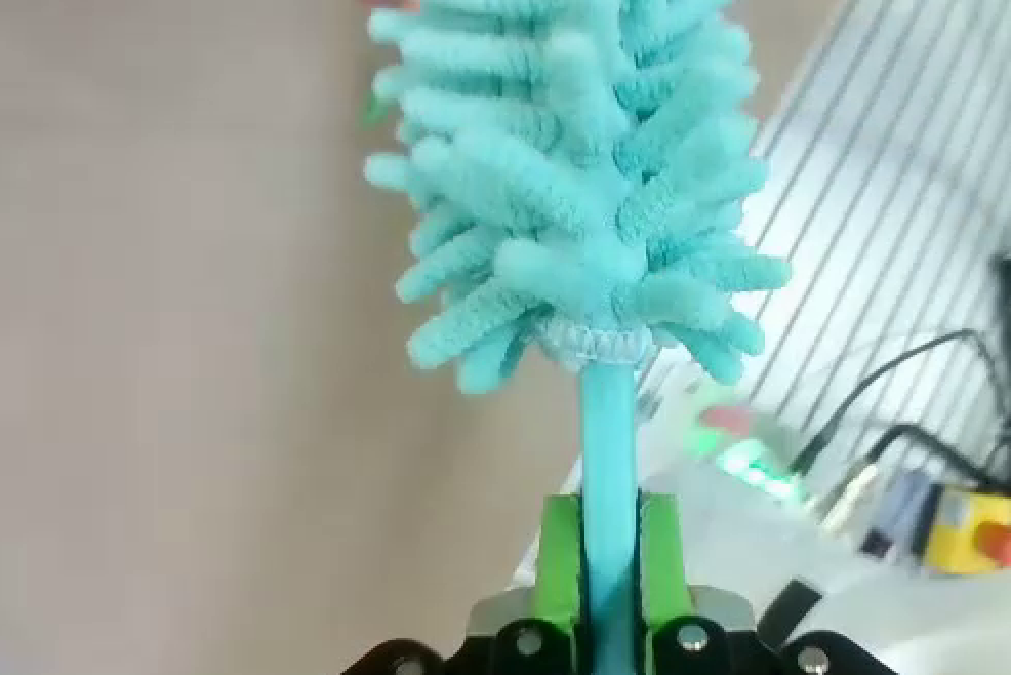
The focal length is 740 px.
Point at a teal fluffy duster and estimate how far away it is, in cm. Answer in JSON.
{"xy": [569, 87], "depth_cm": 11.2}
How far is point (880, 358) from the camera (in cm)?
60.2
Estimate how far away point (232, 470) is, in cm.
29.0
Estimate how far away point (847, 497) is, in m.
0.590
